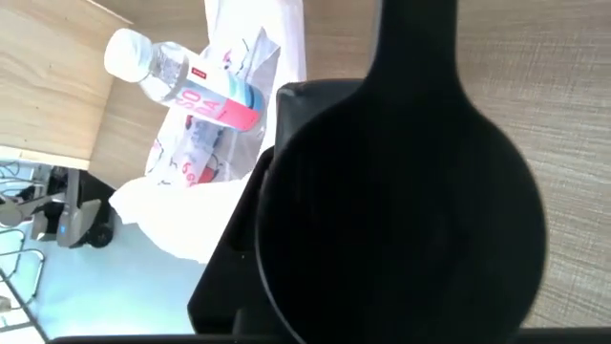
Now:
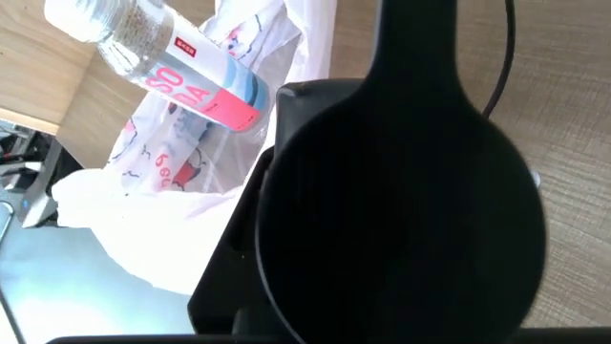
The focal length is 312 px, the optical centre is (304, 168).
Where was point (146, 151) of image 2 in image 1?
[173, 162]
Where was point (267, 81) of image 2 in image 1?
[260, 88]
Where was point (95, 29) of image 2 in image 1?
[140, 71]
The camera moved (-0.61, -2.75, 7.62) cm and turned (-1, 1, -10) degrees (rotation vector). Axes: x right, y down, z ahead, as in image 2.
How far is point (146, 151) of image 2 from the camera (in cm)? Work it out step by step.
Match in image 1: (173, 162)
Lens distortion: small
With the camera's turn undone = (173, 162) rotated by (1, -1, 10) degrees = (170, 133)
Shift in x = 170 - 146 = 24 px
Pixels from centre = 170 - 304 = -134 px
Depth = (focal length * move right - pixels from centre * move ahead) / shift = (312 * (-0.61) - (-134) * 7.62) / 24 = (-190.32 - (-1021.08)) / 24 = 830.76 / 24 = 34.6 cm
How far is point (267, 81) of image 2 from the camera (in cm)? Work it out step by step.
Match in image 1: (260, 88)
Lens distortion: small
With the camera's turn undone = (260, 88) rotated by (1, -1, 10) degrees = (269, 75)
Shift in y = 75 - 81 = -6 px, too small to triangulate
Estimated depth ≈ 34.2 cm
